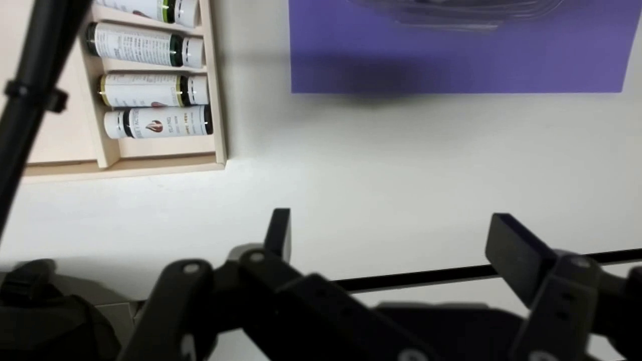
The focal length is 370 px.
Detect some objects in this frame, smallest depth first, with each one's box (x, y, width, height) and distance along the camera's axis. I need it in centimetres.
1. small white labeled bottle: [85, 23, 119, 46]; 26.4 cm
2. small white labeled bottle: [97, 73, 112, 34]; 27.3 cm
3. small white labeled bottle: [104, 105, 109, 34]; 28.1 cm
4. black bag: [0, 260, 120, 101]; 29.8 cm
5. wooden tray: [0, 0, 226, 183]; 29.9 cm
6. purple paper sheet: [289, 0, 353, 93]; 30.8 cm

